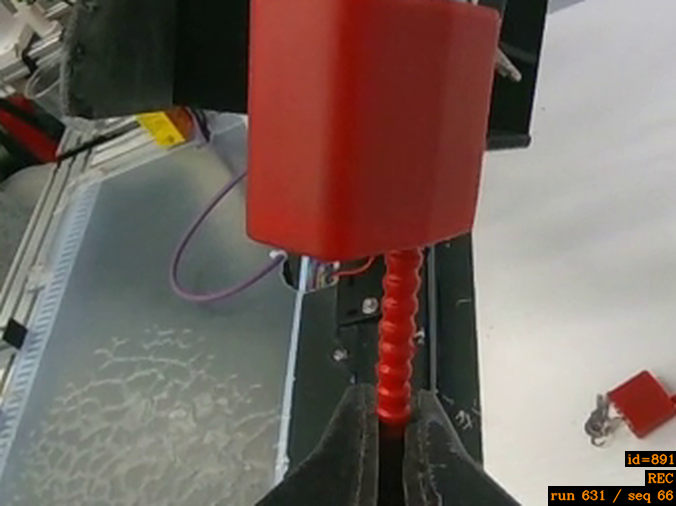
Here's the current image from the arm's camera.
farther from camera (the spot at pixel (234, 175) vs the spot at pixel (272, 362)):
The spot at pixel (234, 175).
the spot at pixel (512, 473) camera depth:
50.9 cm.
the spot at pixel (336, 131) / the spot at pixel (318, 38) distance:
1.1 cm.
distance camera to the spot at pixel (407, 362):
11.8 cm.
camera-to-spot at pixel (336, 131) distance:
9.6 cm.
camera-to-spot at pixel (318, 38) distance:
9.4 cm.
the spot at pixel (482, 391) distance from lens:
56.1 cm.
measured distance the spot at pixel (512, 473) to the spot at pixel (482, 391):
7.1 cm.
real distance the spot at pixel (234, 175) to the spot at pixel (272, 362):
29.0 cm.
